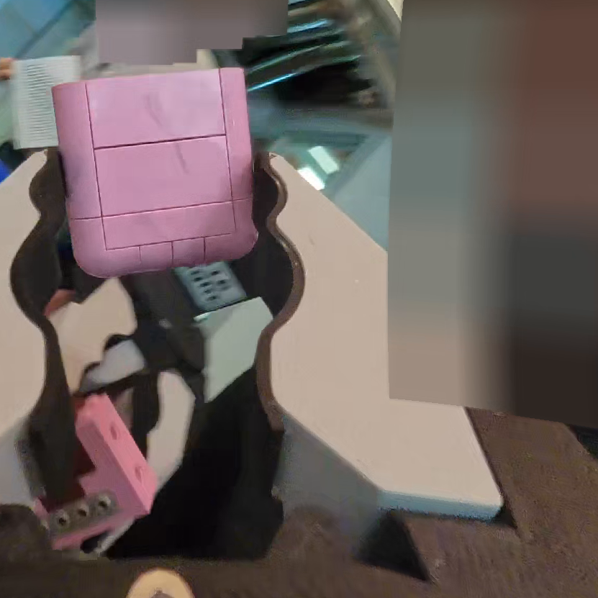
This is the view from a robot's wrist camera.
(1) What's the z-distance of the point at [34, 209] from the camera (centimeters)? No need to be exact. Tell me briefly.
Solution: I'd estimate 10 centimeters.
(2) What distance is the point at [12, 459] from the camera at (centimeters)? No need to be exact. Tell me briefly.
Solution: Roughly 7 centimeters.
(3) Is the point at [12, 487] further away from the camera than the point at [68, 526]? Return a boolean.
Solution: false
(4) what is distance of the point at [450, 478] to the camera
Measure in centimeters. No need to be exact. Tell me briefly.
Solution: Close to 7 centimeters.
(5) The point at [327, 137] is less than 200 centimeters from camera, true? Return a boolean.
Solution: false
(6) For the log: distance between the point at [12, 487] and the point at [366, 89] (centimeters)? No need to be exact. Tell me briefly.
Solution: Looks like 403 centimeters.
